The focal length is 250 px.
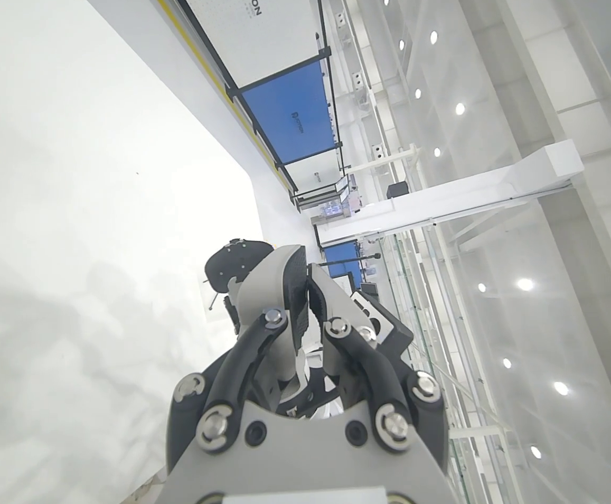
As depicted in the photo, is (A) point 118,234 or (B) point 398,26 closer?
(A) point 118,234

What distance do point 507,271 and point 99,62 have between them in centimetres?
378.9

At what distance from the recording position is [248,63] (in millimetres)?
1872

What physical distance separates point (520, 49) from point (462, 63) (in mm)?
912

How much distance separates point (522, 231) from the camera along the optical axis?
264.3 cm

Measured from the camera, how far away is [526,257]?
2.640m

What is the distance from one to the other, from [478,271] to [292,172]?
2931mm

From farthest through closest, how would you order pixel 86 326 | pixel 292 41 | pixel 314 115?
1. pixel 314 115
2. pixel 292 41
3. pixel 86 326

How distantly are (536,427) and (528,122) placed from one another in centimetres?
346.7

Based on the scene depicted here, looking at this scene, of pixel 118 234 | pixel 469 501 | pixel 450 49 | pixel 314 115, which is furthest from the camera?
pixel 469 501

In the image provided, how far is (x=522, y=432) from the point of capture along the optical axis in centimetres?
298.6

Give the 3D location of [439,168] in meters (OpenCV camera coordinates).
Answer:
(2.012, -1.252, 3.726)

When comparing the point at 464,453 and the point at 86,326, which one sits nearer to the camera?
the point at 86,326

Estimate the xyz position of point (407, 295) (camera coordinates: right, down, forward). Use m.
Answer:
(1.877, 0.791, 4.452)

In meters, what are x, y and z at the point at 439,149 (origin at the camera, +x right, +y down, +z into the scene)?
(1.979, -1.507, 3.656)

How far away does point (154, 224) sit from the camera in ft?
1.135

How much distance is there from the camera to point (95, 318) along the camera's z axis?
0.236 metres

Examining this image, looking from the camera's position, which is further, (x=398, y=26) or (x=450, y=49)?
(x=398, y=26)

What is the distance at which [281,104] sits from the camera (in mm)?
2261

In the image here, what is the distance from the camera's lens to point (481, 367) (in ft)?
11.956

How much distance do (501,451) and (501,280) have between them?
2.728 meters

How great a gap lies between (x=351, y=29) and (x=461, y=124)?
2.779 metres

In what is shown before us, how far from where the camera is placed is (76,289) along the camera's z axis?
22.5cm
